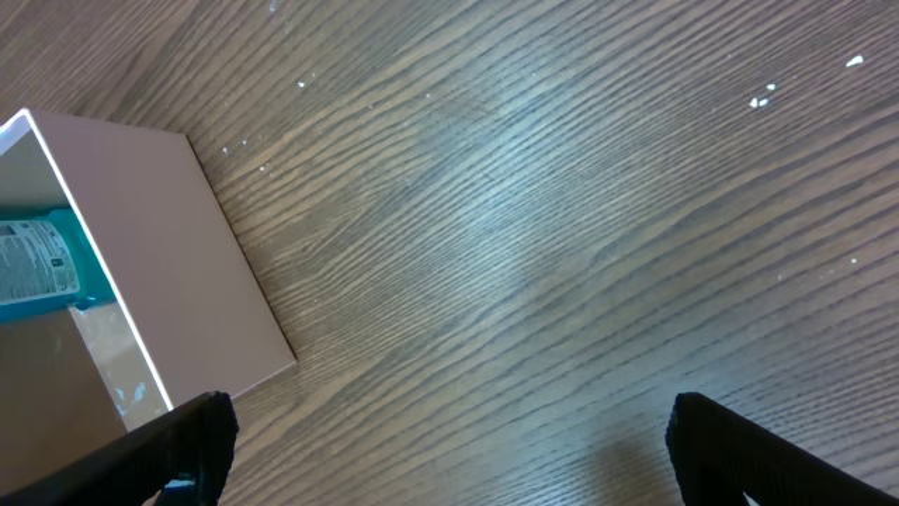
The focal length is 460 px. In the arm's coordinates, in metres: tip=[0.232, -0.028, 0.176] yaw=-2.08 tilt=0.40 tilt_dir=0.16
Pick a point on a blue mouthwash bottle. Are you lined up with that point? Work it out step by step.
Blue mouthwash bottle: pixel (51, 273)
Going straight down, the gripper lands at: (525, 274)
Error right in the picture ≈ -0.309 m
Error up in the picture ≈ -0.008 m
Picture right, in the arm's axes = (cos(yaw), sin(yaw)) = (cos(-2.08), sin(-2.08)) = (-0.487, -0.873)
Picture up, in the arm's axes = (-sin(yaw), cos(yaw)) = (0.873, -0.487)
Move = error right × picture right + error up × picture up = -0.309 × (-0.487, -0.873) + (-0.008) × (0.873, -0.487) = (0.143, 0.274) m
Target = tip + move = (0.232, -0.028) + (0.143, 0.274) = (0.375, 0.246) m
Length of the move = √(0.143² + 0.274²) = 0.309 m
Lined up (within 0.02 m)? 0.309 ≥ 0.02, so no
